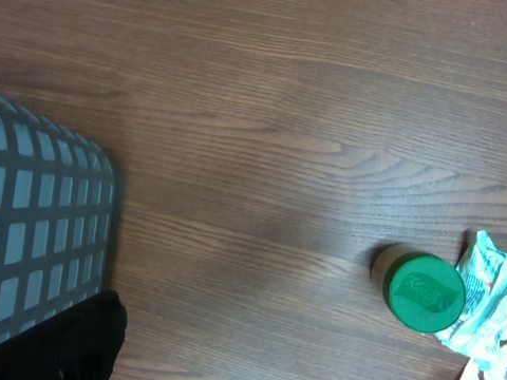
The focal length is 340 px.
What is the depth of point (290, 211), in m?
0.382
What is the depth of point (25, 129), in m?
0.227
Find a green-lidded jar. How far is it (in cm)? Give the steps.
Position in the image: (416, 279)
Endpoints: (401, 320), (433, 255)
Size in the image = √((433 - 401)² + (320 - 255)²) = 72 px
Real size ≈ 6.2 cm
Depth = focal length · real size / size in the image = 340 · 6.2 / 72 = 29.3 cm
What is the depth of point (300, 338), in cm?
37.6
